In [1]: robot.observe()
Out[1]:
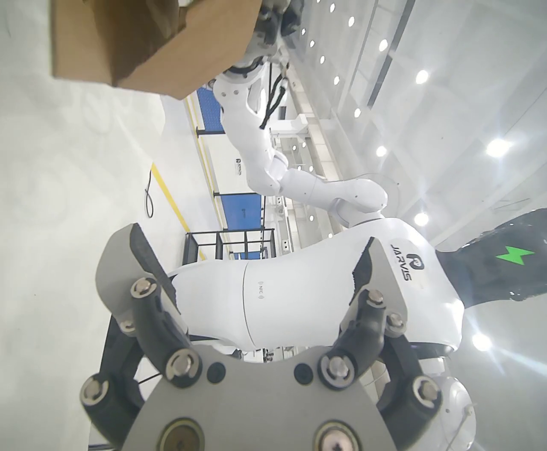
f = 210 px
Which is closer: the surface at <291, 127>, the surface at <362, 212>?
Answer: the surface at <362, 212>
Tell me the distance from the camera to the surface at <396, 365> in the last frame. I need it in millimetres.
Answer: ~70 mm
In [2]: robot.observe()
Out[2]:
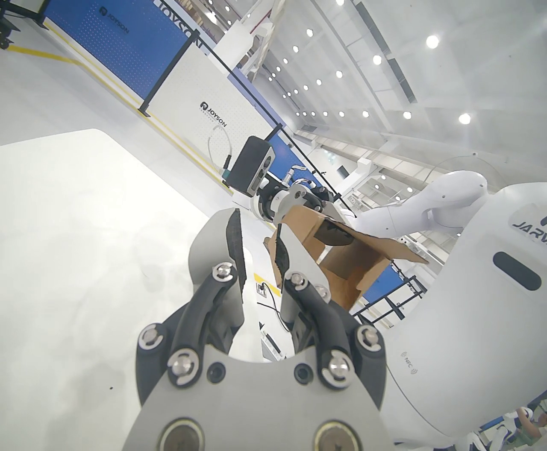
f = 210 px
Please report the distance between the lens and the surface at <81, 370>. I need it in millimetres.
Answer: ~201 mm
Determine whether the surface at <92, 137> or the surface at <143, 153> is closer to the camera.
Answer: the surface at <92, 137>
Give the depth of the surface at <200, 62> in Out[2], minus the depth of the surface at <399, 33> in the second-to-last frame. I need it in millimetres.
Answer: -1077 mm
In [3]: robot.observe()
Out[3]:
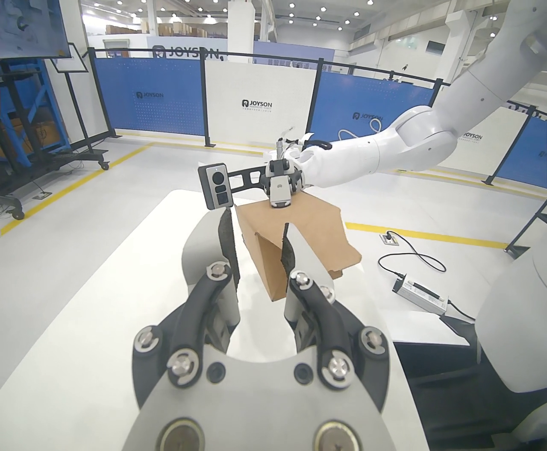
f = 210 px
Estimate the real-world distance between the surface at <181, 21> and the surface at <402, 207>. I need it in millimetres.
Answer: ~5278 mm
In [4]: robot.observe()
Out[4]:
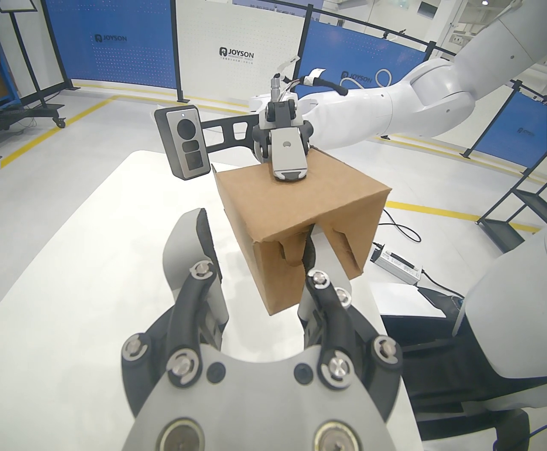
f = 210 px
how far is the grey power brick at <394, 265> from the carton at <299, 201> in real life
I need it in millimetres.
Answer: ~1314 mm
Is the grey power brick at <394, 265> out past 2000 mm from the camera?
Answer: no
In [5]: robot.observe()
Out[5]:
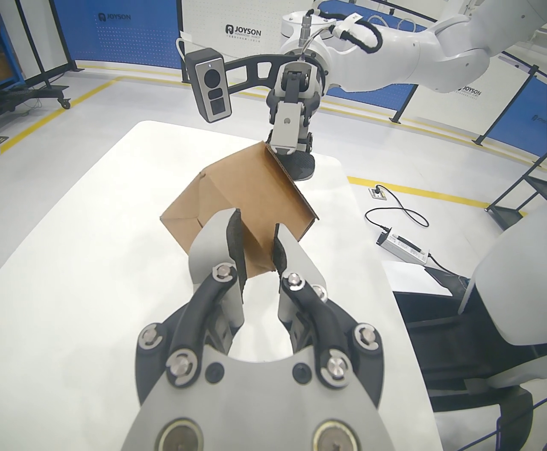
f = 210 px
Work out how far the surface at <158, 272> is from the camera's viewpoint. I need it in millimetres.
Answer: ~295 mm
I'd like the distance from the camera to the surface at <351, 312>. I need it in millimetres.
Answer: ~309 mm
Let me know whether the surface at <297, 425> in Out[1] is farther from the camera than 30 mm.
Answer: yes
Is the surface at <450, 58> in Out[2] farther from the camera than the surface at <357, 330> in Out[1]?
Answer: yes
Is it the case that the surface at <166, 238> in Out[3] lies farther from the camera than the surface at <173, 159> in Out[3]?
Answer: no
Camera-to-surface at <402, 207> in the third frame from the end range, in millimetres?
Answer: ~2046 mm
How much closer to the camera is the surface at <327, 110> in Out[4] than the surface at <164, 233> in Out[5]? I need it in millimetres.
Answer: 55 mm
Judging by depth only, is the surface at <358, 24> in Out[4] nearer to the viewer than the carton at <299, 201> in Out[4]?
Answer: no
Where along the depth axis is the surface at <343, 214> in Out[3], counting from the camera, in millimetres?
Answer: ~1884 mm
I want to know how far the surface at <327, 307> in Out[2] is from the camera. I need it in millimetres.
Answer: ~77 mm
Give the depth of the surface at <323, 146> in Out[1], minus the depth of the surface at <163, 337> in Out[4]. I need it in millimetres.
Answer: 5474 mm
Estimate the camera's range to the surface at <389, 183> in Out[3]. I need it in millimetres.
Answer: ~2525 mm
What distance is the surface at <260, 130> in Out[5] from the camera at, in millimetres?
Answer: ~1977 mm
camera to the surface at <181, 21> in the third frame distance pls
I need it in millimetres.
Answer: ~3797 mm
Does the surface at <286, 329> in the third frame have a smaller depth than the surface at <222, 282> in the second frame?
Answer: no
